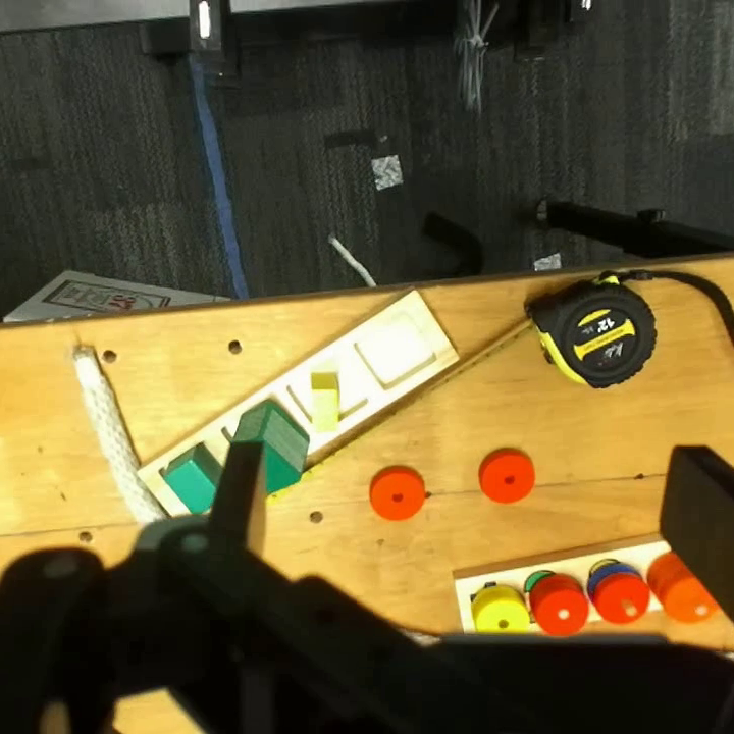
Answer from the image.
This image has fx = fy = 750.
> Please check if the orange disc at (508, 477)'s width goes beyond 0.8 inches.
yes
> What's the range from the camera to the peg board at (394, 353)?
18.7 inches
